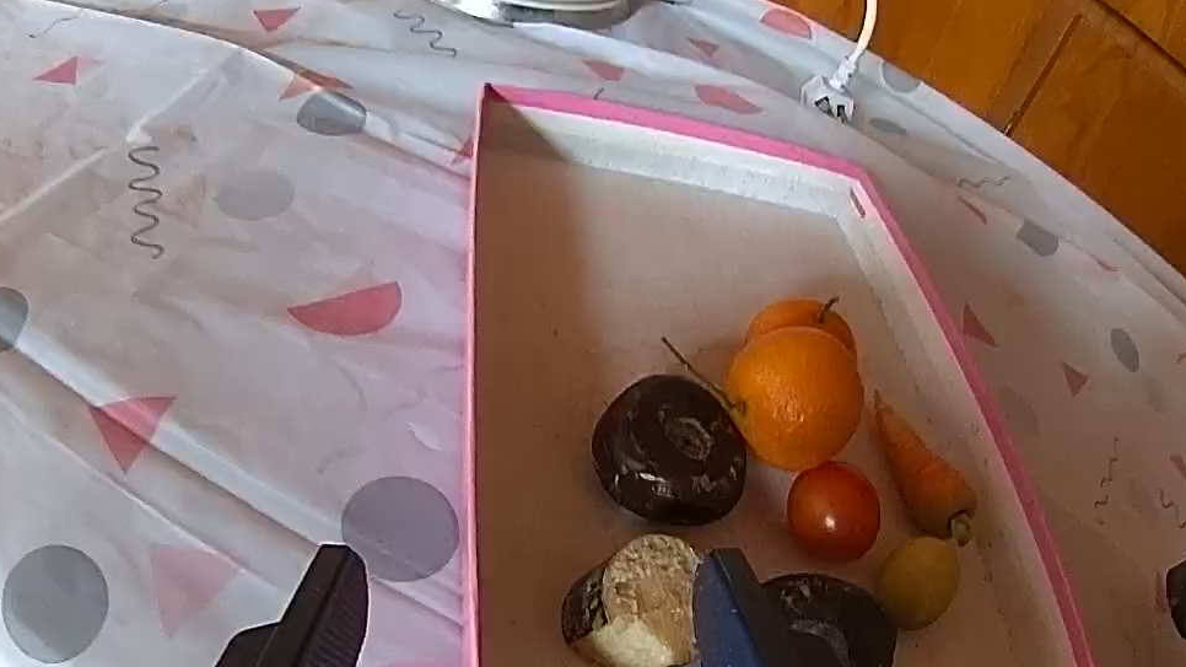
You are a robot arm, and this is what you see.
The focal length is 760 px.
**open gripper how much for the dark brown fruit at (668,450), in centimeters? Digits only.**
4.2

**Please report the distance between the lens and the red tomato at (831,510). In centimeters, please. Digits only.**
20.1

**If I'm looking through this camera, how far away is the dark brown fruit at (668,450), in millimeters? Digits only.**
198

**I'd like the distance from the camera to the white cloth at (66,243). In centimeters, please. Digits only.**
22.9

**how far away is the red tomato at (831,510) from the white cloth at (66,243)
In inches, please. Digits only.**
10.4

